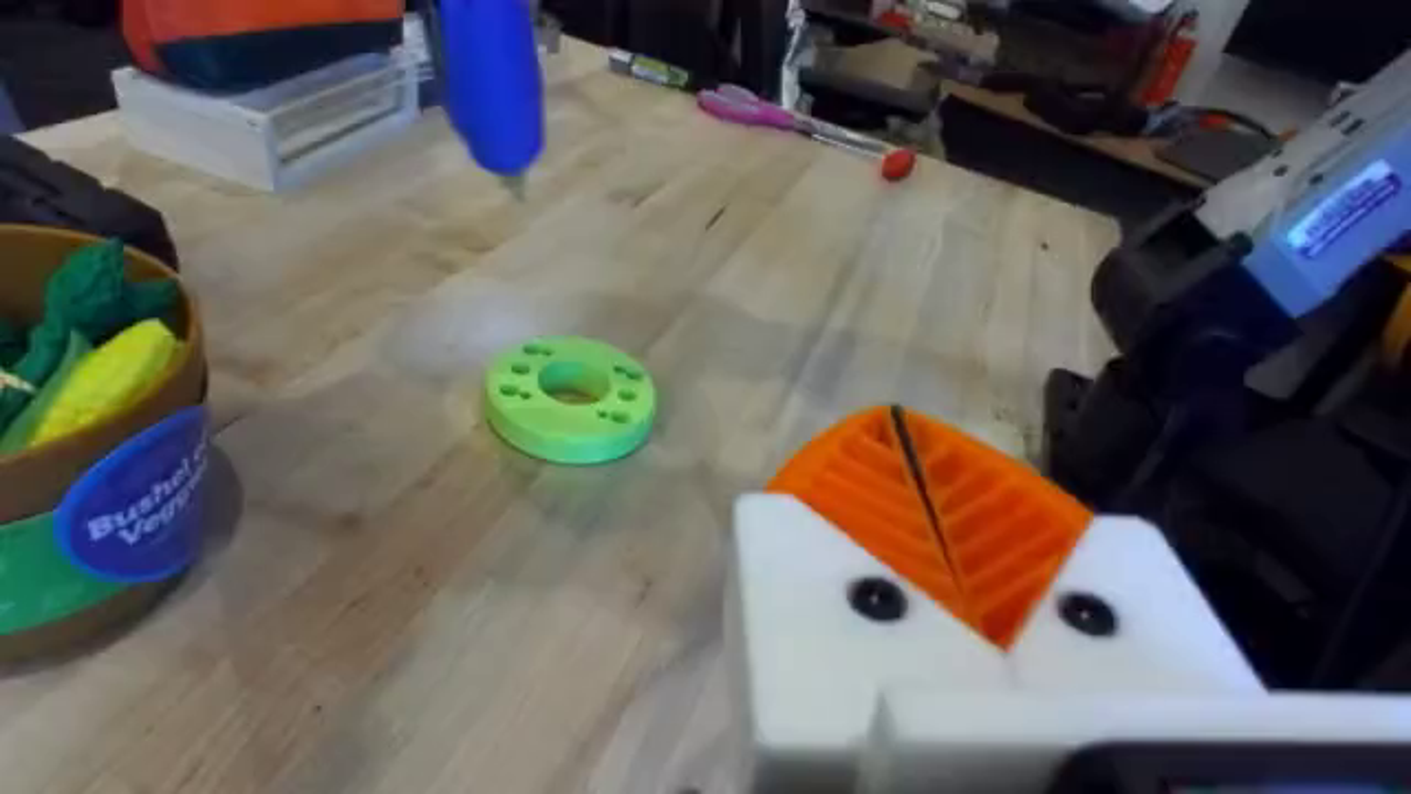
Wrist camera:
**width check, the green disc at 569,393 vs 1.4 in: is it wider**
Yes.

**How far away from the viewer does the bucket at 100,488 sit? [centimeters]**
24.1 cm.

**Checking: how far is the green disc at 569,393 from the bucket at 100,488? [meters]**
0.226 m.

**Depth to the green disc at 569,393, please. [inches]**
17.1 in.

